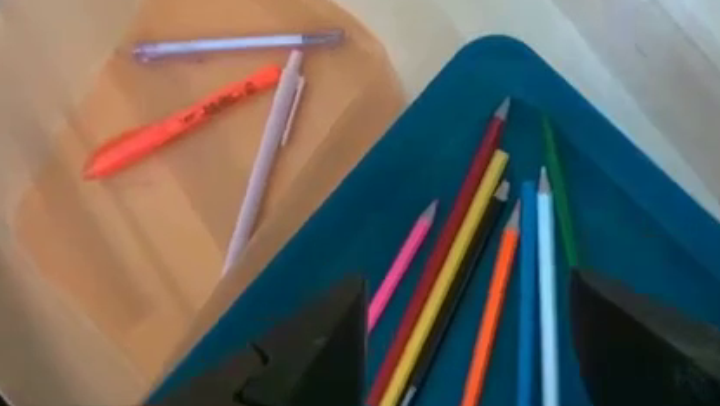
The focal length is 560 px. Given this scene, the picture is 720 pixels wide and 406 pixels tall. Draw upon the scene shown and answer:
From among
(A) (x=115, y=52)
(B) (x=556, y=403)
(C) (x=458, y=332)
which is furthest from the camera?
(A) (x=115, y=52)

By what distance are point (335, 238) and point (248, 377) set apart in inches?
8.43

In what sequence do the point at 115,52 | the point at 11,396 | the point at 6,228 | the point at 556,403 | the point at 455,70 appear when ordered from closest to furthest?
1. the point at 455,70
2. the point at 556,403
3. the point at 11,396
4. the point at 115,52
5. the point at 6,228

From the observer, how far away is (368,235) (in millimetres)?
293

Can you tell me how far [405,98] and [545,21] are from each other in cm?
7.9

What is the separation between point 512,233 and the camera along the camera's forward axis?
0.858 feet

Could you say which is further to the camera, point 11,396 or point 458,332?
point 11,396

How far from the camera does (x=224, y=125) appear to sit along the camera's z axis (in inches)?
12.84

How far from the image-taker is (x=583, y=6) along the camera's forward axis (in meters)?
0.26

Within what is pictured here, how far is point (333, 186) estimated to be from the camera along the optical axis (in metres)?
0.30

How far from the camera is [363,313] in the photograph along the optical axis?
3.83 inches

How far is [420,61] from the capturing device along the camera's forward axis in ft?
0.94

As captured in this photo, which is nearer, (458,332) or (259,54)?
(458,332)

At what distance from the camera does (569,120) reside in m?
0.24

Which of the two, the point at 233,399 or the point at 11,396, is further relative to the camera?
the point at 11,396

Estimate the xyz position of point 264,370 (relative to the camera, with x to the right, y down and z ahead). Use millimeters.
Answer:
(-11, 20, 68)

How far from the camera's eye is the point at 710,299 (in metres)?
0.24

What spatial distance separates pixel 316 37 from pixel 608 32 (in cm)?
14.6

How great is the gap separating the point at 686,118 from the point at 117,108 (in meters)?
0.32

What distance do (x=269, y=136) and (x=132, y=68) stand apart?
10.7cm

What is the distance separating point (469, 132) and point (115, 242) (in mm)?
226

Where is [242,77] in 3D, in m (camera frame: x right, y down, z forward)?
(-0.065, -0.071, 0.321)

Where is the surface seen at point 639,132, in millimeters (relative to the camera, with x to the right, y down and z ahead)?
(130, -33, 249)
